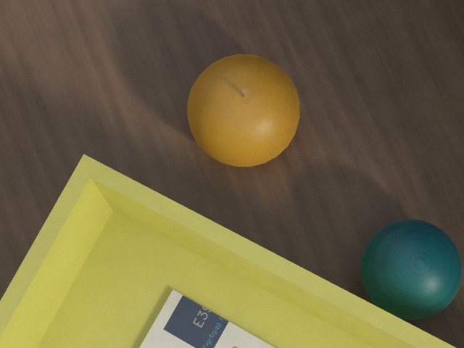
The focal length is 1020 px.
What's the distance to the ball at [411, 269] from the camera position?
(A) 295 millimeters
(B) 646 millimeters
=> (B)
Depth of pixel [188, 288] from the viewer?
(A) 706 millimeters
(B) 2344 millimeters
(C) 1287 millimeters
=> (A)
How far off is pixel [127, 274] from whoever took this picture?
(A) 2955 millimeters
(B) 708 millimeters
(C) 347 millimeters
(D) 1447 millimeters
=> (B)
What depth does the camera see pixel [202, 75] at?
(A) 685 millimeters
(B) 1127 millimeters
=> (A)
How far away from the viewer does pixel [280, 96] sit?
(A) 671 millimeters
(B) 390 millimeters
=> (A)
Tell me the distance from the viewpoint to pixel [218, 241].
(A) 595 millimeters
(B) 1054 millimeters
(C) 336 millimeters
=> (A)
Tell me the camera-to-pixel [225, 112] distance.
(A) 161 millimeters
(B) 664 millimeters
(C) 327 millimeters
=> (B)
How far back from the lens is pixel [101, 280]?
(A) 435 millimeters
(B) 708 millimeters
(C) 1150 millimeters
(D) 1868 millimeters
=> (B)
